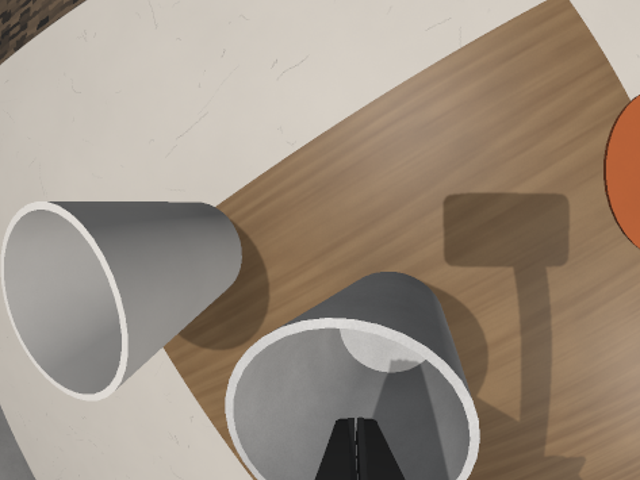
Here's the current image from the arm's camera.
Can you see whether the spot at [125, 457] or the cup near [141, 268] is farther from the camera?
spot at [125, 457]
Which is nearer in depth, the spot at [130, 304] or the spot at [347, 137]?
spot at [130, 304]
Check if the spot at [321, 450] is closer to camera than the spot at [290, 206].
yes
